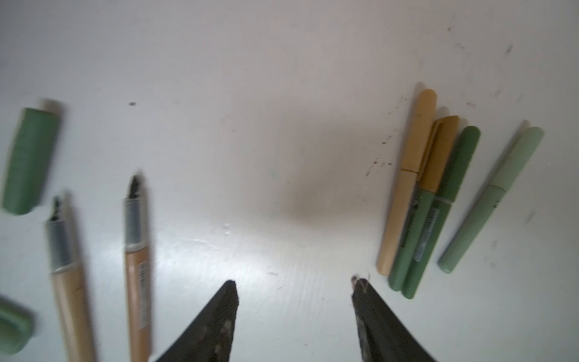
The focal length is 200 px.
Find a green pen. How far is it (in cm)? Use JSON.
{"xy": [465, 147], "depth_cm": 15.8}
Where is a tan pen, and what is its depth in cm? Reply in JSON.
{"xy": [137, 270], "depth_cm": 13.0}
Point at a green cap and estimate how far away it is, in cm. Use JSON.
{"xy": [457, 166], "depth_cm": 15.9}
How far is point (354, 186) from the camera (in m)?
0.159
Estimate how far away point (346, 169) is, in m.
0.156
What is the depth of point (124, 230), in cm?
13.5
